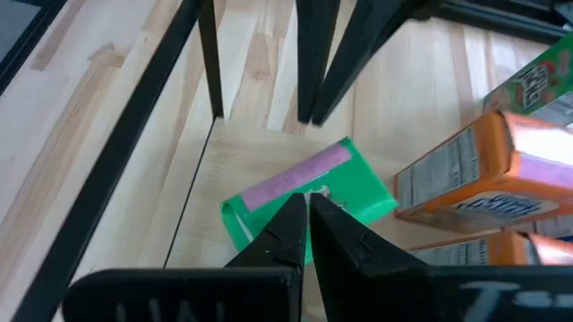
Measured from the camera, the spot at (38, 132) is 286 millimetres away.
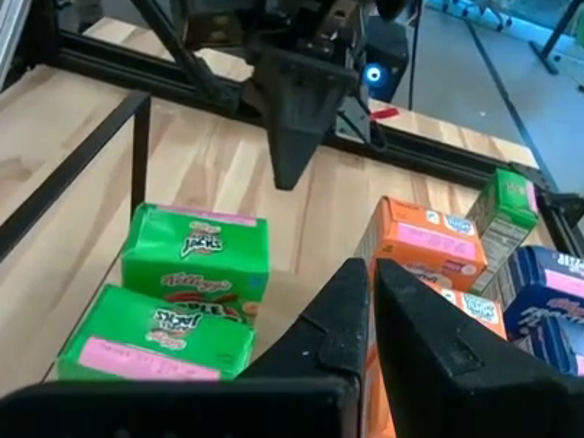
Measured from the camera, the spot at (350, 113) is 670 millimetres away.
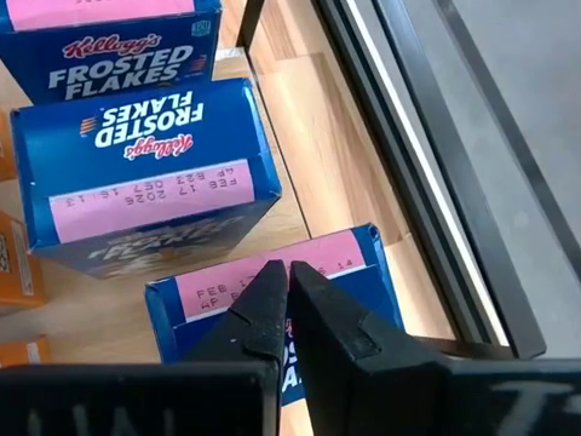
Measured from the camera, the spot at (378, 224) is 315 millimetres away.
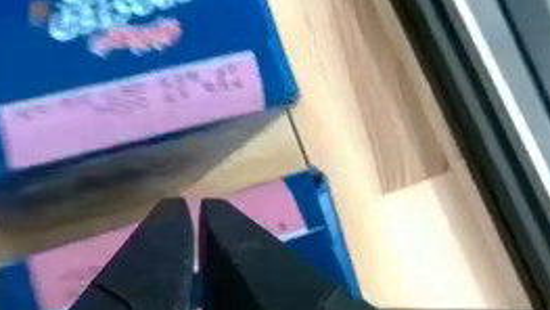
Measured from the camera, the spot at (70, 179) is 146 millimetres away.
